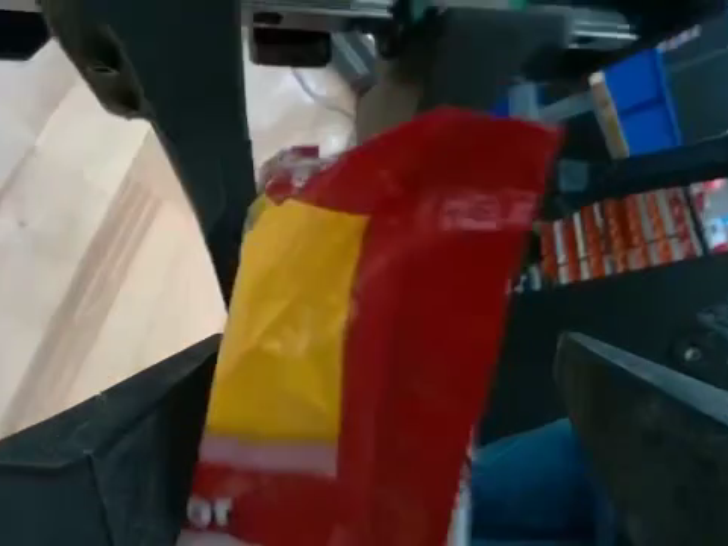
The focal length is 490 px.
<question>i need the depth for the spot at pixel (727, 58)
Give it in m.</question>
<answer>2.570m</answer>
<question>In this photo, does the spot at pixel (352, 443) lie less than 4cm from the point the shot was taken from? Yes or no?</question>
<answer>No</answer>
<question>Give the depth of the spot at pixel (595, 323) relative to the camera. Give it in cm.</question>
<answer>220.4cm</answer>
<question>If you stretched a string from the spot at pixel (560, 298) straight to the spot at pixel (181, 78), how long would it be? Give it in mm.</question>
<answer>2576mm</answer>
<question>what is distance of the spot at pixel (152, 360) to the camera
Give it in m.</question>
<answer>0.274m</answer>
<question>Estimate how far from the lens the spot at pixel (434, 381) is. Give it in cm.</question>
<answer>6.7cm</answer>
